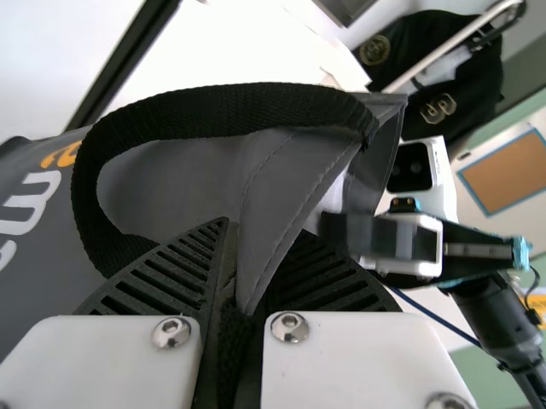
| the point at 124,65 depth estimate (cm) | 45.1 |
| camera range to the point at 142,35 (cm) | 42.4 |
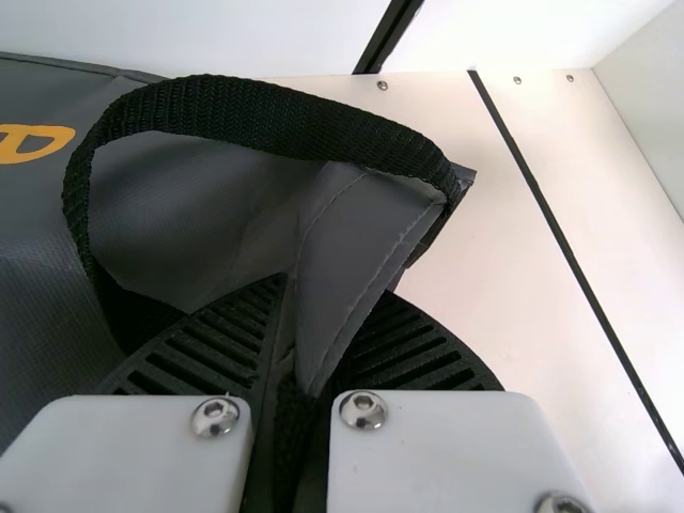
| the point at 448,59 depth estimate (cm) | 55.6 |
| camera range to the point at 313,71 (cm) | 47.9 |
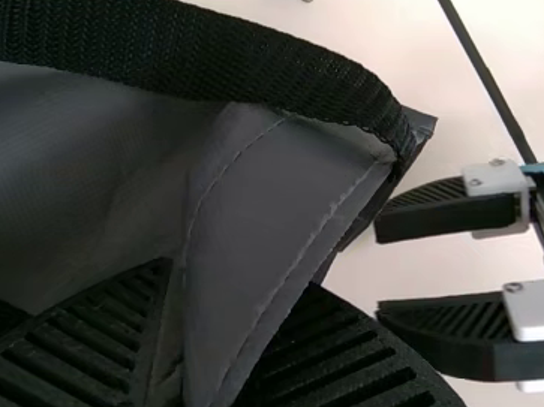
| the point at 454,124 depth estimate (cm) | 54.6 |
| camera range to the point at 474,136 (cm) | 55.0 |
